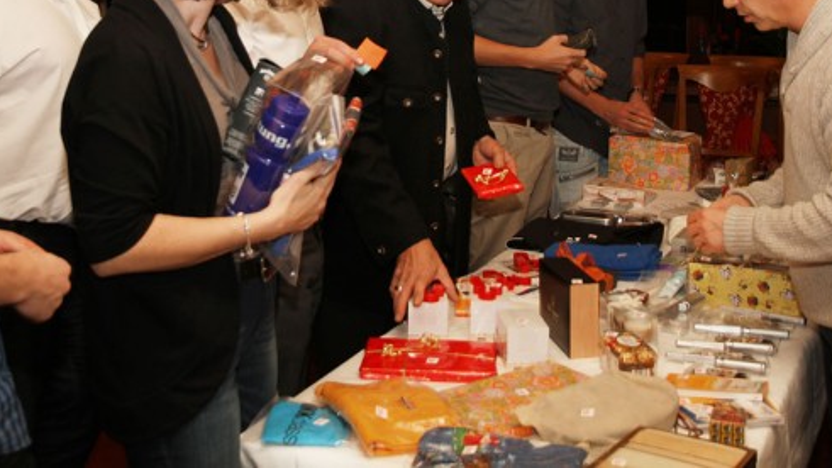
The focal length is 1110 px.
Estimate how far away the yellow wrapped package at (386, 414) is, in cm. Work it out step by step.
Edge pixels: (321, 401), (447, 400)
True size ≈ 20.6 cm
Size in pixels = sqrt((447 - 321)^2 + (401 - 400)^2) = 126 px
Distance = focal length * true size / size in pixels = 1110 * 20.6 / 126 = 181.5 cm
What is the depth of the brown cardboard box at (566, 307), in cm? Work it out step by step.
Edge pixels: (568, 258), (571, 358)
True size ≈ 19.6 cm
Size in pixels = sqrt((571 - 568)^2 + (358 - 258)^2) = 100 px
Distance = focal length * true size / size in pixels = 1110 * 19.6 / 100 = 217.6 cm
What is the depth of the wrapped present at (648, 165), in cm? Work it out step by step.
Edge pixels: (608, 156), (701, 163)
True size ≈ 31.2 cm
Size in pixels = sqrt((701 - 608)^2 + (163 - 156)^2) = 93 px
Distance = focal length * true size / size in pixels = 1110 * 31.2 / 93 = 372.4 cm
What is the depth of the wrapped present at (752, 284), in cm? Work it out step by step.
Edge pixels: (687, 277), (796, 296)
True size ≈ 24.8 cm
Size in pixels = sqrt((796 - 687)^2 + (296 - 277)^2) = 111 px
Distance = focal length * true size / size in pixels = 1110 * 24.8 / 111 = 248.0 cm
